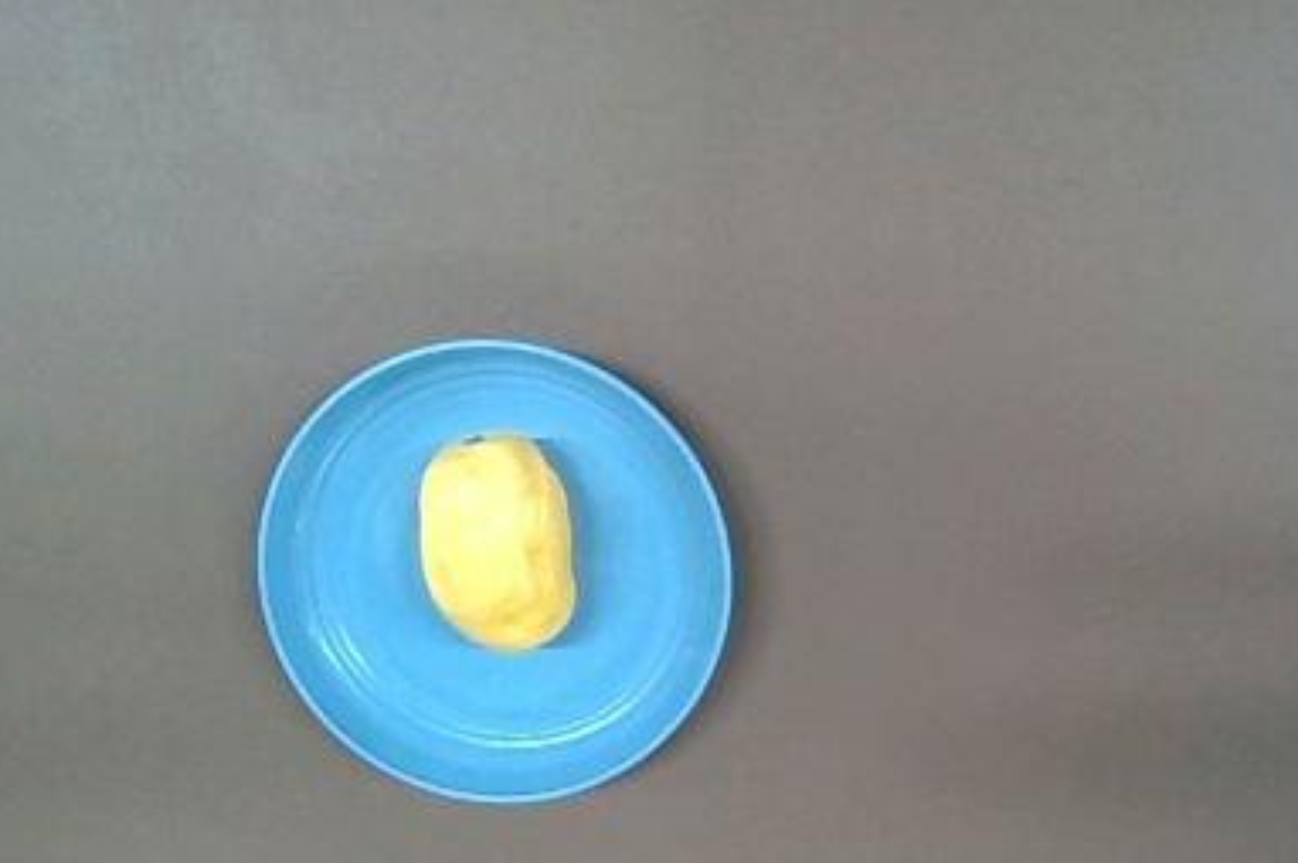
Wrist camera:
Q: Check whether the potato at (494, 514) measures more than 10cm from side to side. Return a boolean.
A: false
Q: How long is the potato at (494, 514) at its longest point? Use cm. Just the number.
A: 9
Q: Set the gripper width for the blue plate at (470, 721): how wide is it? Use cm. Just the number.
A: 20
